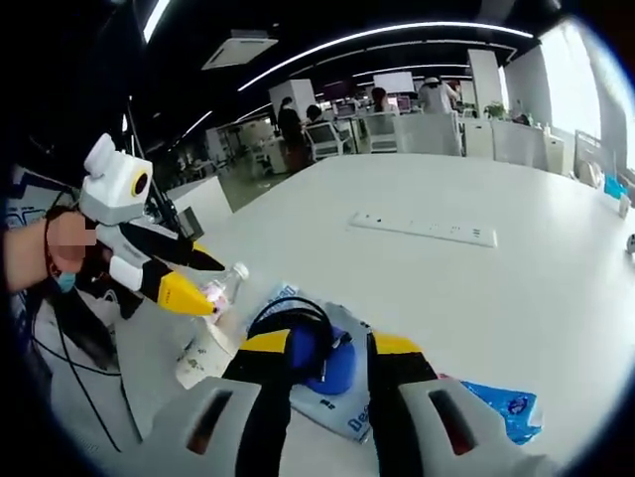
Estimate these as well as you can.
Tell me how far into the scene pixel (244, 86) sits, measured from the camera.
384.3cm or so.
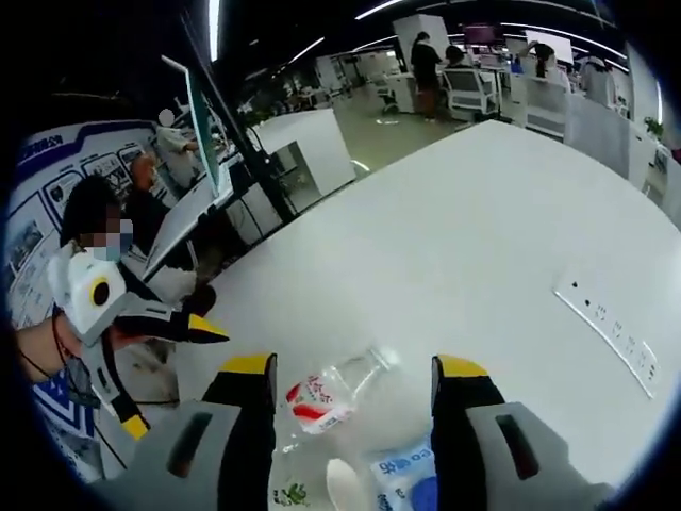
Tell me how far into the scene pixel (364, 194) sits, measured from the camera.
46.4cm or so.
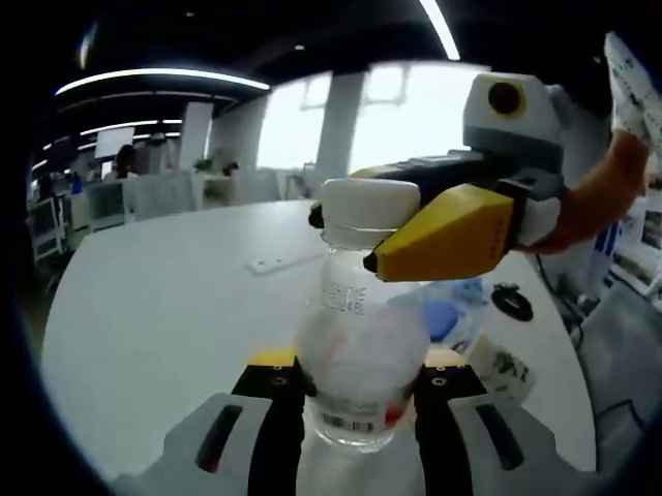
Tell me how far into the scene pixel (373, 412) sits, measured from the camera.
7.4cm or so.
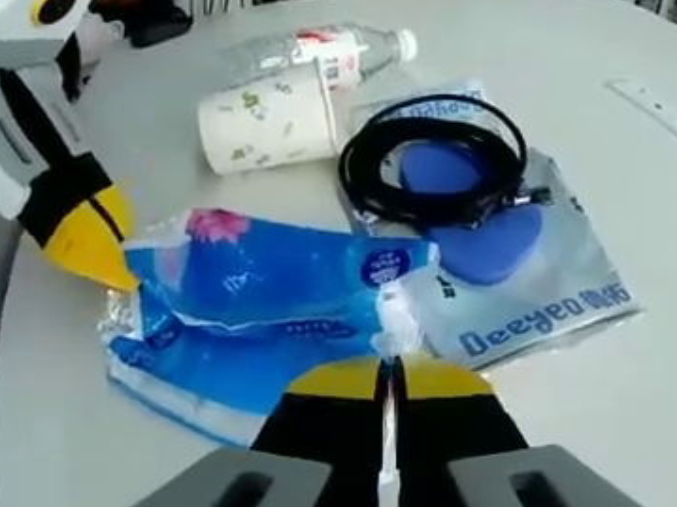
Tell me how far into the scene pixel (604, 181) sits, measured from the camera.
23.3cm or so.
